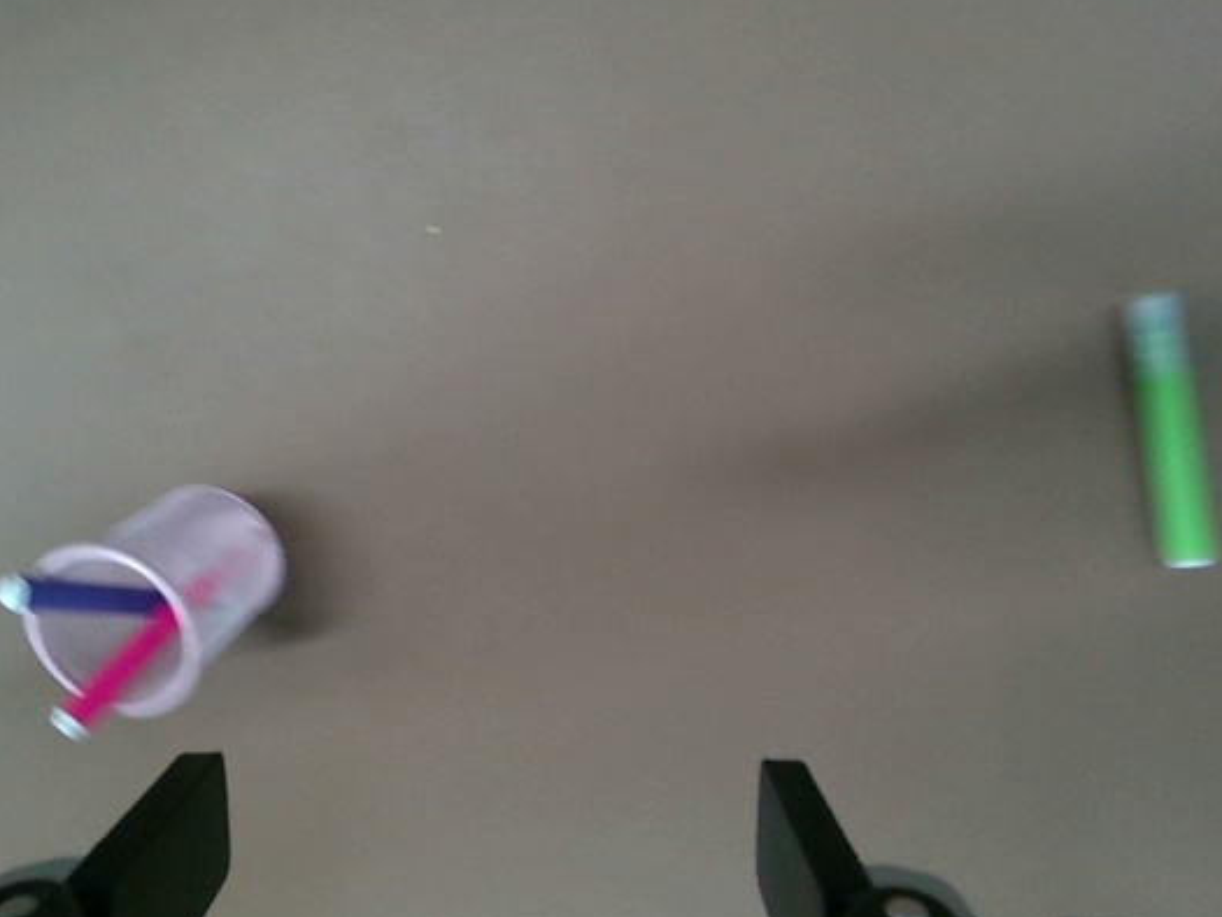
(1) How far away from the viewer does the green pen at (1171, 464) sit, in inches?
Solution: Maybe 16.2 in.
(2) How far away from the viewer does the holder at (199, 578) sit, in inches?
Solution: Maybe 17.5 in.
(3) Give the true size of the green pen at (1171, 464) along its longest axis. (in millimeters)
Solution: Best guess, 133 mm.
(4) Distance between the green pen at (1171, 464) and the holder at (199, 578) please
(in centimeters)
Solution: About 46.5 cm.
